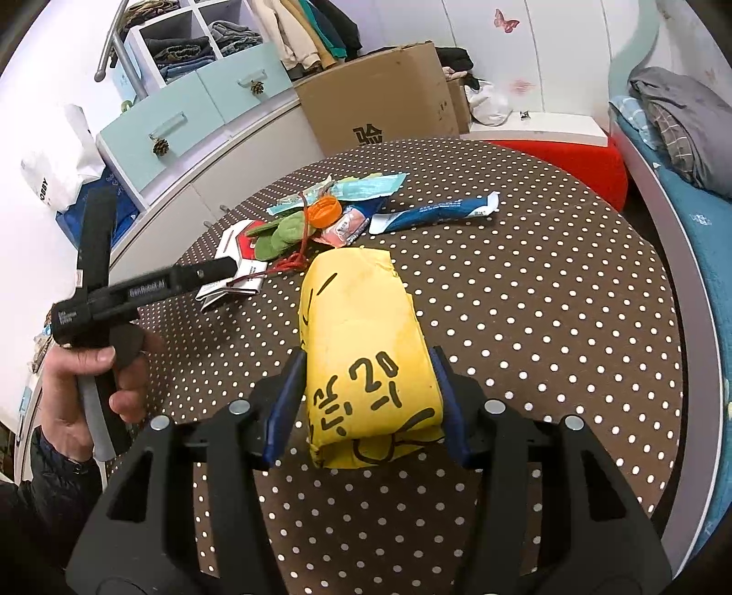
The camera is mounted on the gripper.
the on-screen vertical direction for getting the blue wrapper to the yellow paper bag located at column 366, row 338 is down
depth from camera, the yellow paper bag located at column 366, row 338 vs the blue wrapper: closer
